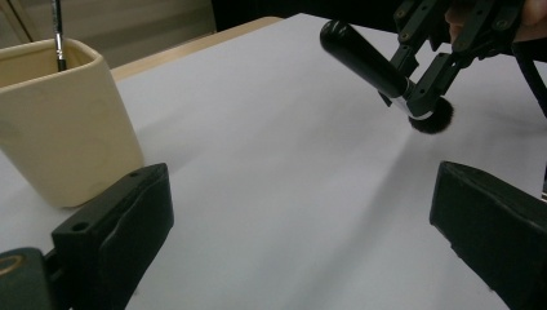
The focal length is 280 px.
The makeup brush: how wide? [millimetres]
16
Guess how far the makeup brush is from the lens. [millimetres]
164
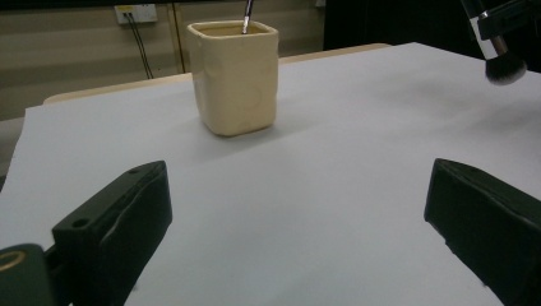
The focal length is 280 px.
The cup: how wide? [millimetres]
92
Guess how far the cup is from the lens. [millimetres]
273
